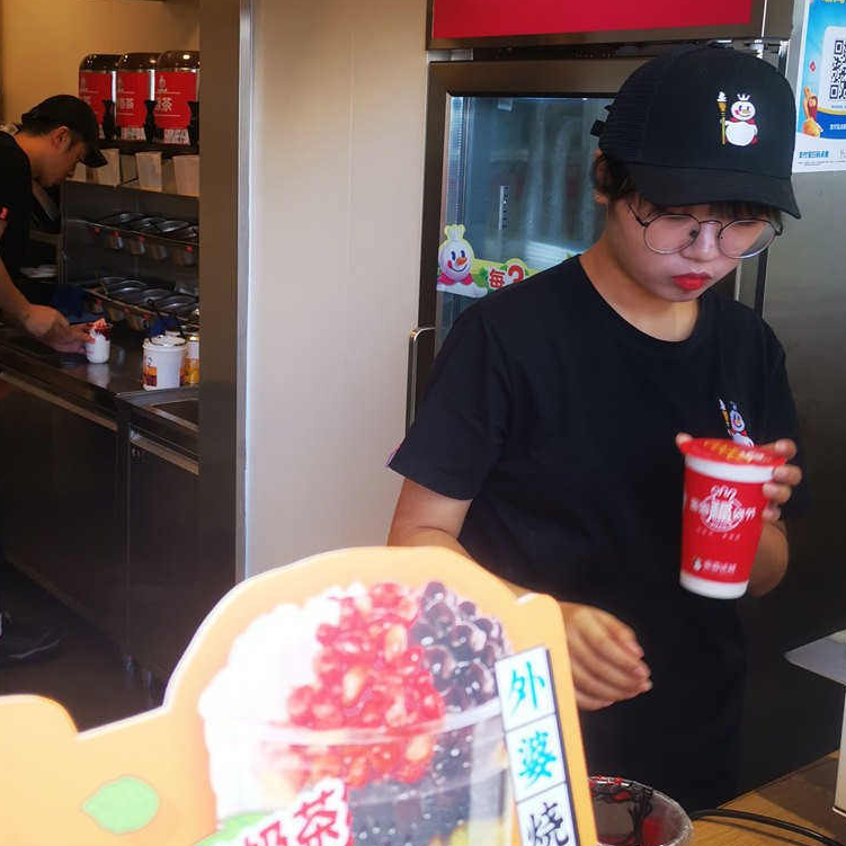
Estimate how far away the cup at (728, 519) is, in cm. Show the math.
Edges: (729, 441), (727, 601)
True span ≈ 14.6 cm
Span in pixels = √((729 - 727)² + (601 - 441)²) = 160 px
Focal length ≈ 1260 px
Distance = focal length × true span / span in pixels = 1260 × 14.6 / 160 = 115.0 cm
